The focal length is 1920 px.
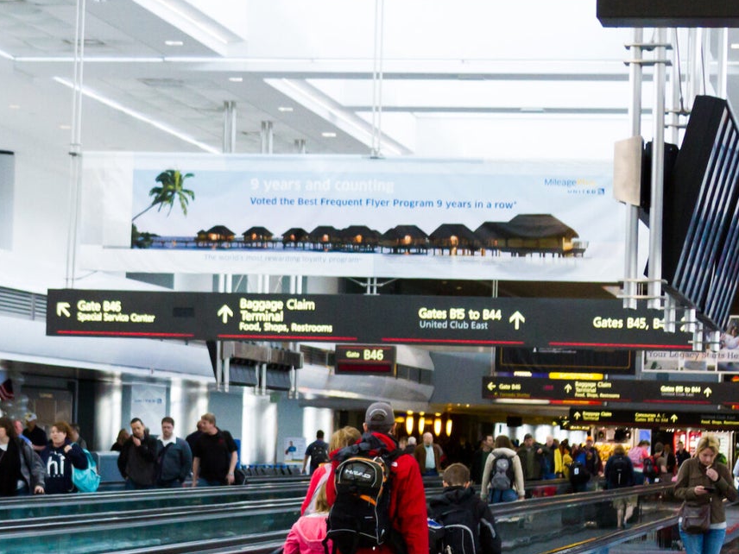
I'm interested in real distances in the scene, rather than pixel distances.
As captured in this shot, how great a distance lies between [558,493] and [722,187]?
83.0ft

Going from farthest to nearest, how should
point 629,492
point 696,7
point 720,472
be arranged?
1. point 629,492
2. point 720,472
3. point 696,7

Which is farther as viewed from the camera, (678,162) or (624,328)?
(624,328)

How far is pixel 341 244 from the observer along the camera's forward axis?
2012 centimetres

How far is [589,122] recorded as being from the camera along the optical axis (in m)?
30.2

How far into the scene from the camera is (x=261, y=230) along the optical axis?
20.2m

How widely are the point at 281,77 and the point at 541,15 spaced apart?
3382 millimetres

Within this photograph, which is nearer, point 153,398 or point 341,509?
point 341,509

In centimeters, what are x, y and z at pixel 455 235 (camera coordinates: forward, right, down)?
(2002, 88, -43)

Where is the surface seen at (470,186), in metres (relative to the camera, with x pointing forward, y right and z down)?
(20.00, 1.03, -0.93)

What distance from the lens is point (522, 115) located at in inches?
1134

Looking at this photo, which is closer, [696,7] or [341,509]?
[696,7]

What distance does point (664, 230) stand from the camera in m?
11.3

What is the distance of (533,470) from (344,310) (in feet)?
83.6

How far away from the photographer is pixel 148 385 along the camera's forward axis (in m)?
40.9

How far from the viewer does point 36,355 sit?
30.5 meters

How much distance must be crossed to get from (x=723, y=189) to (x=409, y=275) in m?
7.35

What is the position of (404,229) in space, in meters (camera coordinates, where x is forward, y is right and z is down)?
(20.08, 0.36, -0.49)

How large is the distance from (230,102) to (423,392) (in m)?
30.8

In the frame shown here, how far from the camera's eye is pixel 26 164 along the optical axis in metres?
35.0

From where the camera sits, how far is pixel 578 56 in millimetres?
22551

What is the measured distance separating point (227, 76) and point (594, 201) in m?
5.66

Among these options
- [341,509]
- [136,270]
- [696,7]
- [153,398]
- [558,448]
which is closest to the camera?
[696,7]
